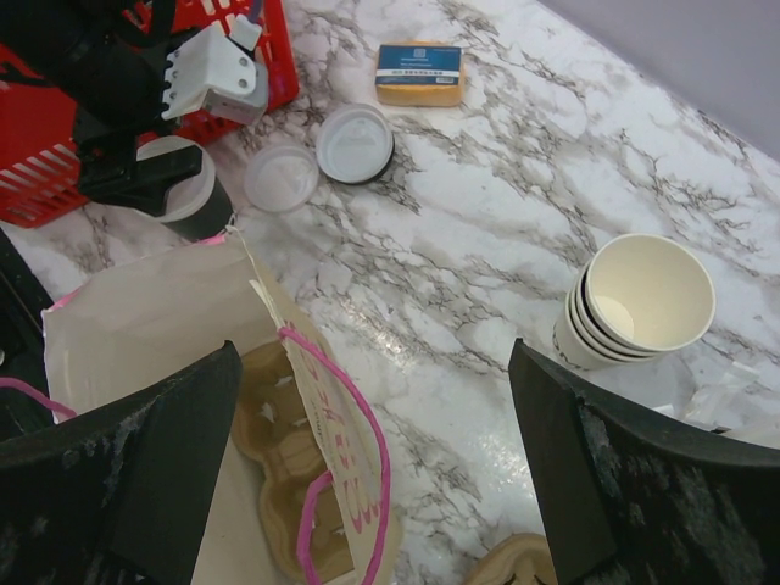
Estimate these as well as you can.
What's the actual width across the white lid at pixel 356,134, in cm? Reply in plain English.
Looks like 9.0 cm.
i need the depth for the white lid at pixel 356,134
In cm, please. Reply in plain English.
That's 56.3 cm.
